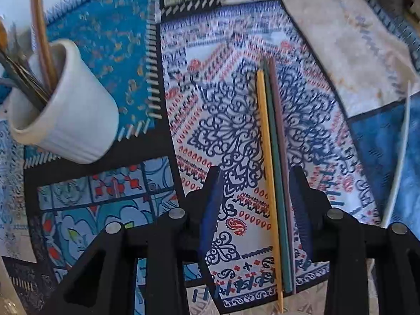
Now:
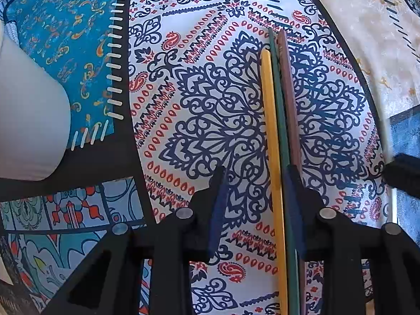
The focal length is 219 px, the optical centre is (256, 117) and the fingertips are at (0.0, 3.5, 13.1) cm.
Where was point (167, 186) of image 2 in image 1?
[192, 162]
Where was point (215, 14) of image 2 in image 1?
[225, 46]
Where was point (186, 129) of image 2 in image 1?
[206, 124]
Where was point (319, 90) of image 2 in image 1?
[299, 97]
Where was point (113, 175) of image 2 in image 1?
[153, 155]
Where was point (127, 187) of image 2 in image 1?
[163, 163]
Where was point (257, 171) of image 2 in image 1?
[255, 151]
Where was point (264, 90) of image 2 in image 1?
[259, 98]
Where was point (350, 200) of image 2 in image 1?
[325, 173]
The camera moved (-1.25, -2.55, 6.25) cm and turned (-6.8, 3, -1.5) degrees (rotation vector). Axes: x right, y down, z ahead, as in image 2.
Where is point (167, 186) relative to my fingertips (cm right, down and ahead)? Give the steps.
Same point in image 1: (192, 162)
Lens distortion: too large to triangulate
Depth ≈ 11.8 cm
Right of the camera ≈ -5.3 cm
Down from the camera ≈ 4.1 cm
From the fingertips = (right, down, depth) - fingertips = (-5.3, 4.1, 11.8) - (0.0, 3.5, 13.1) = (-5.3, 0.6, -1.3) cm
If I closed now, would that point be between the fingertips? no
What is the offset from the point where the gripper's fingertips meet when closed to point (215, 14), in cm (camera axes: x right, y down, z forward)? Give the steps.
Same point in image 1: (225, 46)
Lens distortion: too large to triangulate
Depth ≈ 15.6 cm
Right of the camera ≈ -3.2 cm
Down from the camera ≈ -8.1 cm
From the fingertips = (right, down, depth) - fingertips = (-3.2, -8.1, 15.6) - (0.0, 3.5, 13.1) = (-3.2, -11.6, 2.5) cm
If I closed now, would that point be between the fingertips? no
